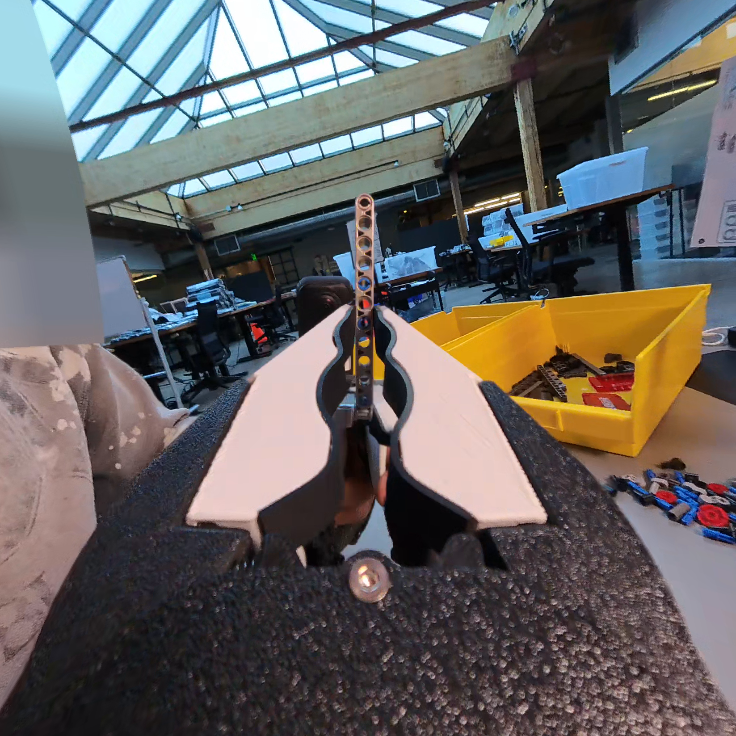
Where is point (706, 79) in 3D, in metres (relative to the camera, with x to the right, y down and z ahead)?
(3.904, -3.333, 3.980)

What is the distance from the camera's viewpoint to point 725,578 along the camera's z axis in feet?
0.72

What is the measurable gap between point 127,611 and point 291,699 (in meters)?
0.03

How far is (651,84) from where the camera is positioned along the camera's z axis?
4.48 m

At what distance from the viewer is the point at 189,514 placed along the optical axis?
66mm

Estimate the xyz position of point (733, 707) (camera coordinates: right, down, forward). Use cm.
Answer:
(16.4, 15.2, 16.9)

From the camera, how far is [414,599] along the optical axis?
52mm

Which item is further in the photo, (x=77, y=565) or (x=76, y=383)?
(x=76, y=383)

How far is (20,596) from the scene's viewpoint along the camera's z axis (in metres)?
0.23

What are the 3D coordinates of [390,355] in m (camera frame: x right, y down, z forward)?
(0.007, -0.004, 0.107)

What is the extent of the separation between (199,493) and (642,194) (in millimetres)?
3618

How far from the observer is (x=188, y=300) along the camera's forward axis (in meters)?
4.53

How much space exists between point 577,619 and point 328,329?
9.2cm

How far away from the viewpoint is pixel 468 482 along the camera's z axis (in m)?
0.07

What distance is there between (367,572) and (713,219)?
0.36 metres

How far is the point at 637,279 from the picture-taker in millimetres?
4292

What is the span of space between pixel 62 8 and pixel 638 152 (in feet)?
20.42

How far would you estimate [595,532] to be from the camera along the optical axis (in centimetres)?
6.3

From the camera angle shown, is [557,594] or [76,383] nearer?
[557,594]

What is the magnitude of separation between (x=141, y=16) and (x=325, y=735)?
22.923 ft
